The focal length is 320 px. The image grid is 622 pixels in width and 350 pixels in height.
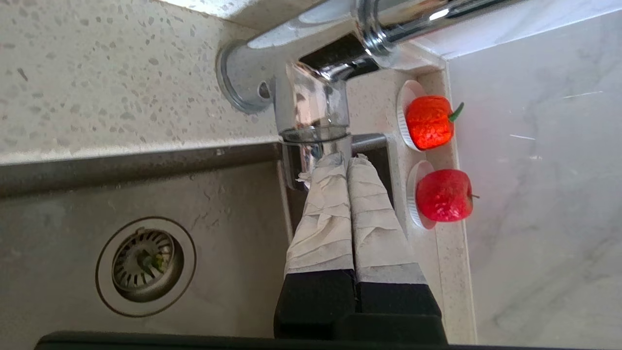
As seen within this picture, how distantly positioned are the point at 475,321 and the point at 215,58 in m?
0.559

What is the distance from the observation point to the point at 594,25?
1.270ft

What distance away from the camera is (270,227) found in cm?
52.8

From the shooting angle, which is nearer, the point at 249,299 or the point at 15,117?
the point at 15,117

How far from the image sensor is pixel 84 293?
0.317 meters

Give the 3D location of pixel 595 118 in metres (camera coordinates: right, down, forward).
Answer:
(0.359, -0.078, 0.399)

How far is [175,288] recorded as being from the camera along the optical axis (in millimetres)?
392

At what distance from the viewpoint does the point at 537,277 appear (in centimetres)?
46.3

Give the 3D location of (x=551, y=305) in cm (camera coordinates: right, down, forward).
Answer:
(34.8, 18.2, 45.9)

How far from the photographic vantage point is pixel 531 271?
18.38 inches

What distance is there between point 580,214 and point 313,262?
0.493 m

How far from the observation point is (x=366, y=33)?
0.535 ft

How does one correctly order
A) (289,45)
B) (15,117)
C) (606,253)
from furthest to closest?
1. (606,253)
2. (289,45)
3. (15,117)

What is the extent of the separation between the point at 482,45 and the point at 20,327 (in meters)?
0.603

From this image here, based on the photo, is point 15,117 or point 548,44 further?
point 548,44

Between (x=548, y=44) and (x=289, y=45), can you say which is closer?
(x=289, y=45)

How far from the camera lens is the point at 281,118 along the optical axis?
0.191 metres

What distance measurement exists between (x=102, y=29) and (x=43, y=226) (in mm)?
234

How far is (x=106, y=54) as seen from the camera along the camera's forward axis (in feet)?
0.526

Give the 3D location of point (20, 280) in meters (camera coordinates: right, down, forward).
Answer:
(-0.260, 0.090, 0.282)

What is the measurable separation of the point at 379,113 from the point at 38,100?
1.144 ft

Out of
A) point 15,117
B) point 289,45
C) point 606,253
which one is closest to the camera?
point 15,117

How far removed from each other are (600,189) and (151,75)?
0.520 m
